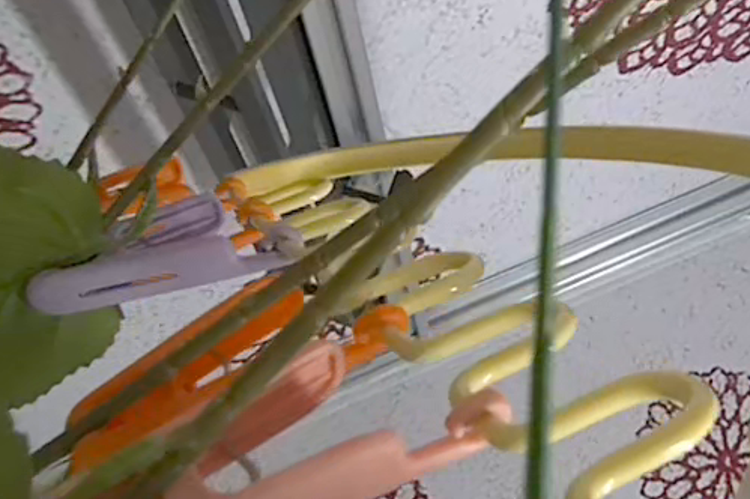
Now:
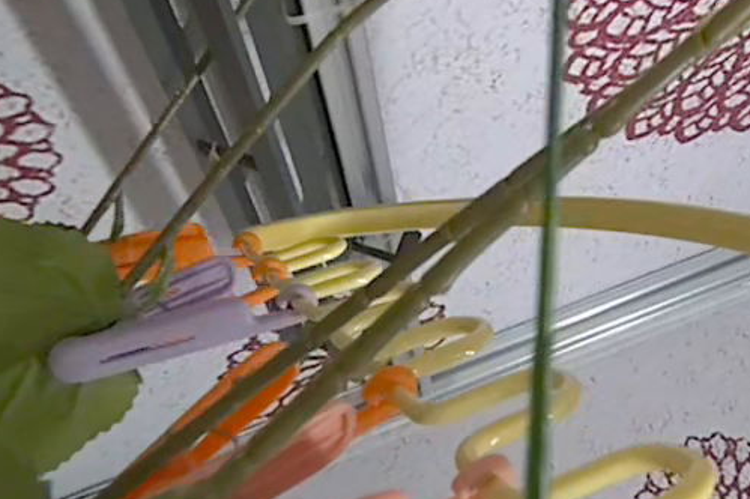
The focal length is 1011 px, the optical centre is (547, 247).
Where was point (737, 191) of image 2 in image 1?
[731, 120]
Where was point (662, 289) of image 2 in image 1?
[659, 226]
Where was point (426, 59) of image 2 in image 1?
out of view
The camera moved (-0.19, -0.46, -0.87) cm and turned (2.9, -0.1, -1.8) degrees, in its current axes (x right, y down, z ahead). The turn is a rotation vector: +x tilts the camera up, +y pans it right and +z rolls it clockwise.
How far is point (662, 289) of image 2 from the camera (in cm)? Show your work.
In image 1: (659, 226)
Lens distortion: small
With the camera's turn undone = (659, 226) rotated by (-2.9, 0.1, 1.8) degrees = (661, 281)
Parallax in y = 281 - 289 = -8 px, too small to triangulate
Depth ≈ 101.8 cm
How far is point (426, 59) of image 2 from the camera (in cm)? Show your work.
In image 1: out of view, so can't triangulate
Depth ≈ 62.0 cm
